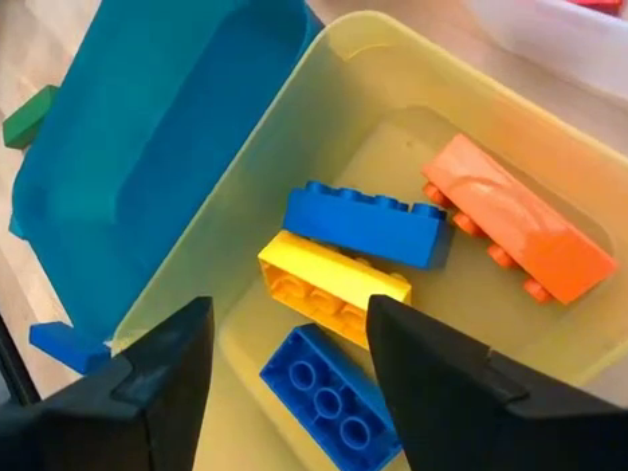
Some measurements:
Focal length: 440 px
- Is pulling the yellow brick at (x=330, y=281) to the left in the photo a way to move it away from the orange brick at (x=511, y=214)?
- yes
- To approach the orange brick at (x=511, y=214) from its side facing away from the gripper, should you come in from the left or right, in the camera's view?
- right
